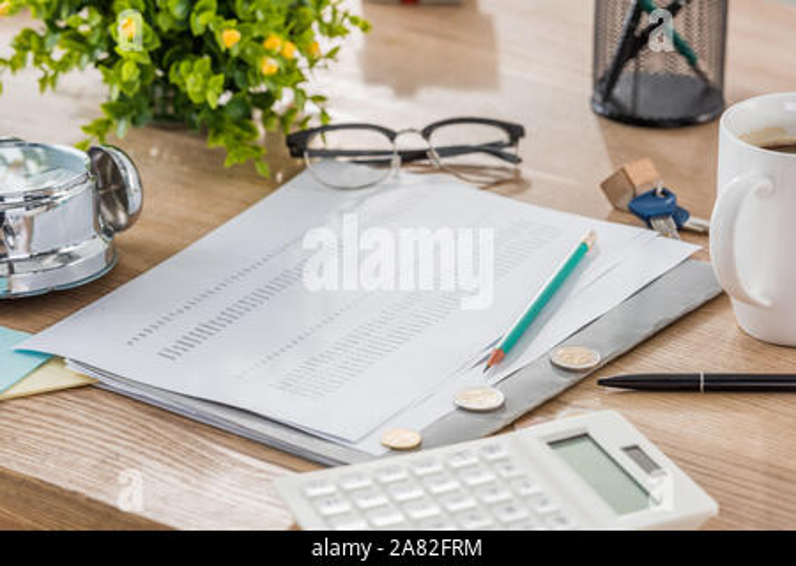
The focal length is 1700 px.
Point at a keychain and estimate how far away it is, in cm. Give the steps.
Location: (650, 198)
Endpoints: (614, 174), (706, 232)
Apparent size = √((706 − 614)² + (232 − 174)²) = 109 px
True size ≈ 6.0 cm
Distance from the camera = focal length × true size / apparent size = 1700 × 6.0 / 109 = 93.6 cm
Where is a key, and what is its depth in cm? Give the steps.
Location: (660, 211)
Endpoints: (634, 198), (681, 225)
Apparent size = √((681 − 634)² + (225 − 198)²) = 54 px
True size ≈ 3.0 cm
Distance from the camera = focal length × true size / apparent size = 1700 × 3.0 / 54 = 94.4 cm
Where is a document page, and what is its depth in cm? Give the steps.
Location: (338, 301)
Endpoints: (30, 349), (651, 237)
Apparent size = √((651 − 30)² + (349 − 237)²) = 631 px
True size ≈ 32.1 cm
Distance from the camera = focal length × true size / apparent size = 1700 × 32.1 / 631 = 86.5 cm
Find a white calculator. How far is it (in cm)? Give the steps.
Location: (510, 485)
Endpoints: (280, 492), (697, 485)
Apparent size = √((697 − 280)² + (492 − 485)²) = 417 px
True size ≈ 17.5 cm
Distance from the camera = focal length × true size / apparent size = 1700 × 17.5 / 417 = 71.3 cm
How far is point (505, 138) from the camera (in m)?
1.038
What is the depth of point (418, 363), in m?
0.811
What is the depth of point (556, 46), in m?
1.196
